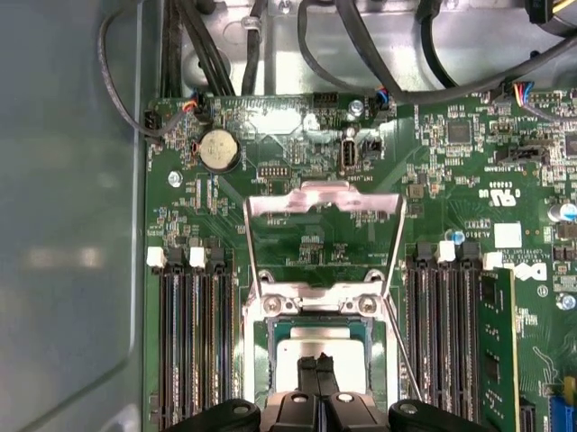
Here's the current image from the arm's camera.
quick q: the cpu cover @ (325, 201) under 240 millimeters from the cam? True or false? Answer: true
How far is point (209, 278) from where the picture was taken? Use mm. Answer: The depth at point (209, 278) is 178 millimeters.
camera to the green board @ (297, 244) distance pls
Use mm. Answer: From the lens, the green board @ (297, 244) is about 182 millimeters away.
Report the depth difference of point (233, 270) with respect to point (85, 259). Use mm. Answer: Point (233, 270) sits deeper in the scene than point (85, 259), by 40 millimeters.
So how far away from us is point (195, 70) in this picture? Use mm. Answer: From where the picture was taken, point (195, 70) is about 206 millimeters away.
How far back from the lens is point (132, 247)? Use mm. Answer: In camera coordinates, point (132, 247) has a depth of 179 millimeters.
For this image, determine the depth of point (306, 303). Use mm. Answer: Looking through the camera, point (306, 303) is about 174 millimeters away.
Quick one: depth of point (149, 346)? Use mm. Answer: The camera sees point (149, 346) at a depth of 180 millimeters.
